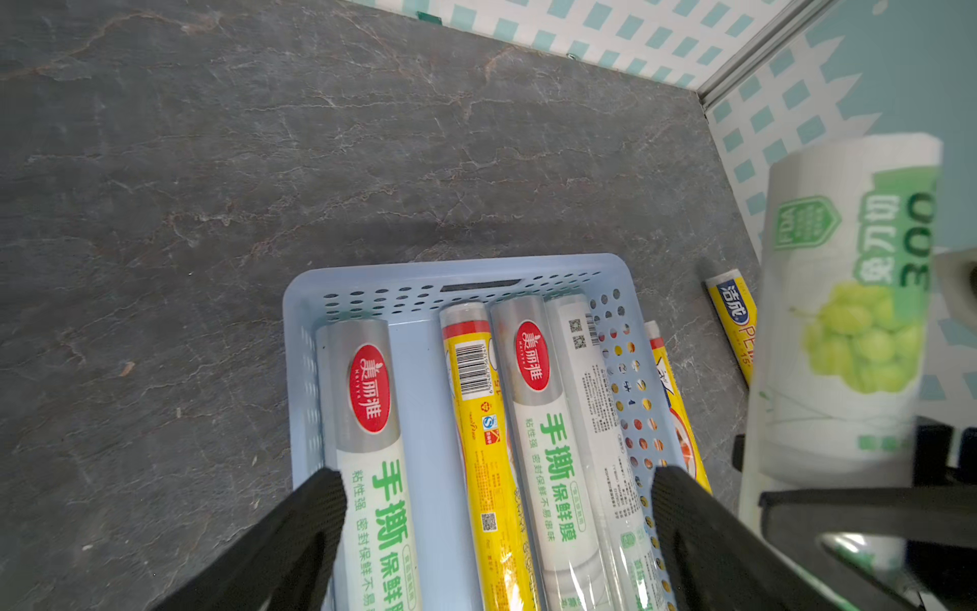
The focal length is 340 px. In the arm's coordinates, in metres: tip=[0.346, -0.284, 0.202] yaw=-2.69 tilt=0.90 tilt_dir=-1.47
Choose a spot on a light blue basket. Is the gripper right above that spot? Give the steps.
Light blue basket: at (402, 294)
Where the gripper would land: (402, 459)
Gap right in the picture ≈ -0.013 m
Gap up in the picture ≈ 0.097 m
Picture right, in the arm's axes = (cos(yaw), sin(yaw)) = (cos(-2.69), sin(-2.69)) = (-0.900, -0.436)
Picture up, in the arm's axes = (-sin(yaw), cos(yaw)) = (0.436, -0.900)
Move = gap right · picture right + gap up · picture up = -0.013 · (-0.900, -0.436) + 0.097 · (0.436, -0.900) = (0.054, -0.082) m
Goal = tip + move = (0.346, -0.284) + (0.054, -0.082) = (0.400, -0.366) m
Length of the move = √(0.054² + (-0.082)²) = 0.098 m
Lined up (within 0.02 m)? 0.098 ≥ 0.02, so no
